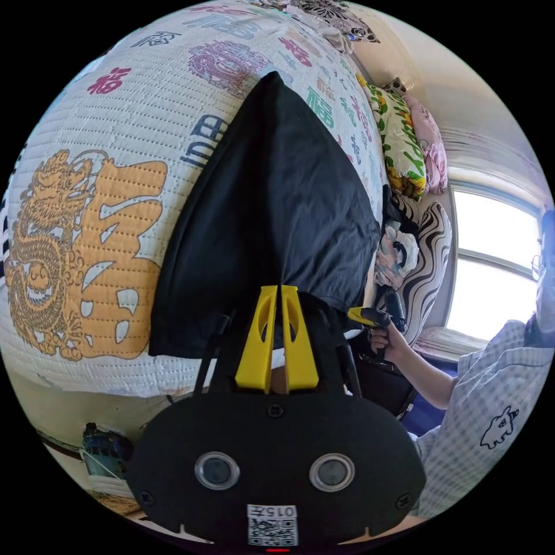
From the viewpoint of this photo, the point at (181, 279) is 126 millimetres away.
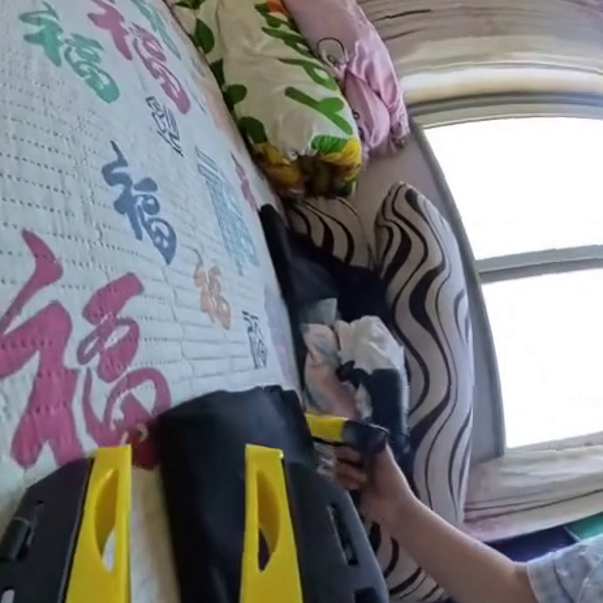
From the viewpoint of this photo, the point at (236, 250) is 469 millimetres away.
